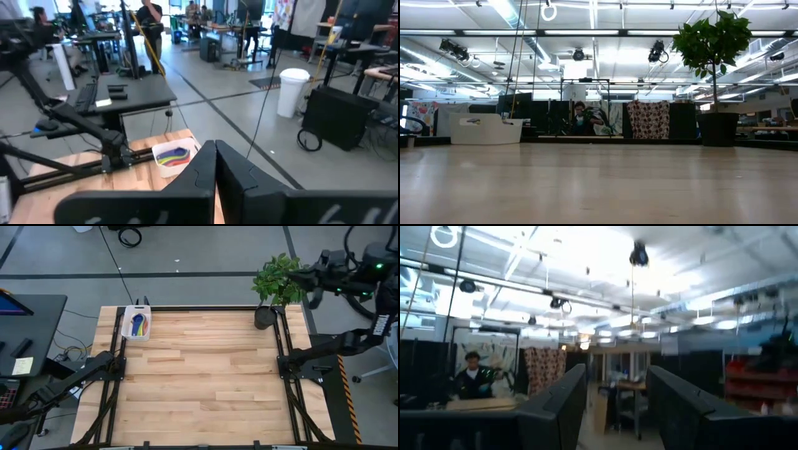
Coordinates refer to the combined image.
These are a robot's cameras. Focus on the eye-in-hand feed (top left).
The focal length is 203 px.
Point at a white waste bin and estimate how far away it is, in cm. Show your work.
Location: (292, 90)
Edges: (278, 114), (297, 68)
Span in the image = √((297 - 278)² + (114 - 68)²) = 50 px
Actual span ≈ 71.4 cm
Distance = focal length · actual span / span in the image = 203 · 71.4 / 50 = 289.9 cm
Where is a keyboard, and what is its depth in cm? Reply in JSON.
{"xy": [84, 98], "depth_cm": 124.9}
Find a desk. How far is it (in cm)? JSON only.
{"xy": [134, 93], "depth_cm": 123.7}
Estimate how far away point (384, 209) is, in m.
0.036
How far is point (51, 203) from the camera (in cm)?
73.0
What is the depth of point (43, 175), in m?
0.817
